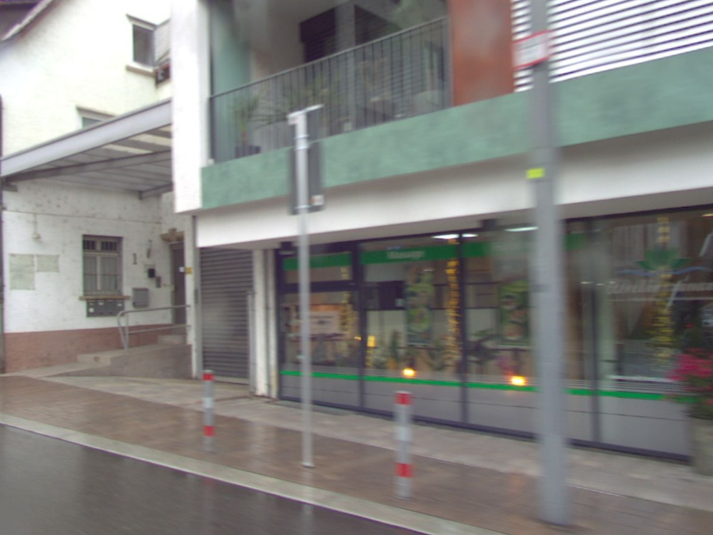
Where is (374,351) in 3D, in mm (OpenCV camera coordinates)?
(229, 1163, 9296)

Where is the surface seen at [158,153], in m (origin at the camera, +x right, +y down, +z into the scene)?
(-3.42, -1.91, 10.83)

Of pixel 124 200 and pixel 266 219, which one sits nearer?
pixel 266 219

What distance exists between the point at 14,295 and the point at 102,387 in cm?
311

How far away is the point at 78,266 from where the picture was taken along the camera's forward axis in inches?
512

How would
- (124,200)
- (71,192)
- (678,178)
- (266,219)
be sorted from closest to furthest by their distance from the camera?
(678,178), (266,219), (71,192), (124,200)

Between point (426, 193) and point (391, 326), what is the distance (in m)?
2.79

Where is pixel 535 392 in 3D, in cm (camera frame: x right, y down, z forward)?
(201, 138, 767)

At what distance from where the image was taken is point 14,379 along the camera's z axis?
11644 millimetres

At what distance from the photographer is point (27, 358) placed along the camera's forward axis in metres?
12.0

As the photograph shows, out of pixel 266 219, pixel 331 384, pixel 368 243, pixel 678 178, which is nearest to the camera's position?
pixel 678 178

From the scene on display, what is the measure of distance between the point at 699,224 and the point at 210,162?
5.73m

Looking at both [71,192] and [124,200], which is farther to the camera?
[124,200]

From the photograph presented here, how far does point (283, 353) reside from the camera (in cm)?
972

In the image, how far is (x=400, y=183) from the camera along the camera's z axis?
7.19 m

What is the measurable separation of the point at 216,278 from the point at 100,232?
2.77m

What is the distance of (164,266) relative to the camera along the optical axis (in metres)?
14.7

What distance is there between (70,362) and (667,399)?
35.1ft

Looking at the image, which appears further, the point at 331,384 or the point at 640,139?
the point at 331,384

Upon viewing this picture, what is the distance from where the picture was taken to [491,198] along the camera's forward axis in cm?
658

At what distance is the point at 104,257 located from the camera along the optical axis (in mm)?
13758

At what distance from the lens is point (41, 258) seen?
40.6 ft

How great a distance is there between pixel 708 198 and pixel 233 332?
891 cm
